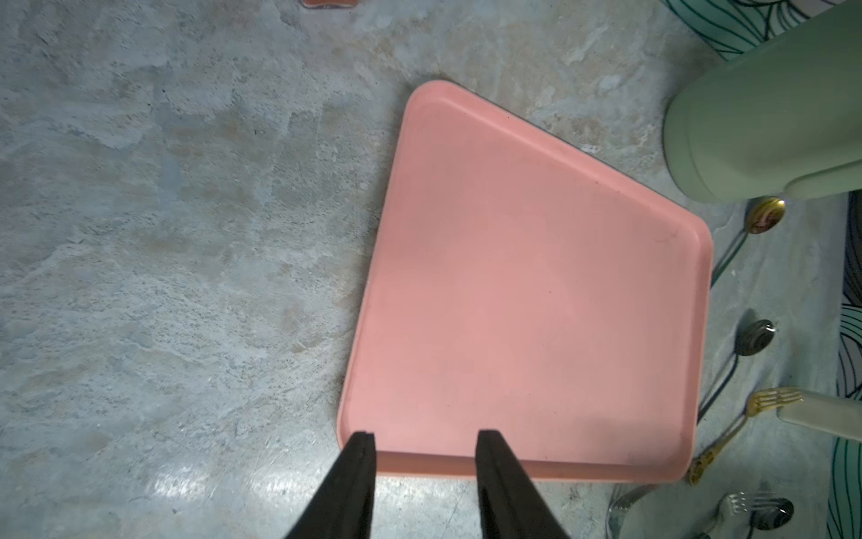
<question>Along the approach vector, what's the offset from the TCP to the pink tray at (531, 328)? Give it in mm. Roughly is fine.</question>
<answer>147 millimeters</answer>
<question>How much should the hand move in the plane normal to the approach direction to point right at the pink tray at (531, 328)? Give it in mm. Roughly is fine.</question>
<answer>89 millimeters to the right, 69 millimeters down</answer>
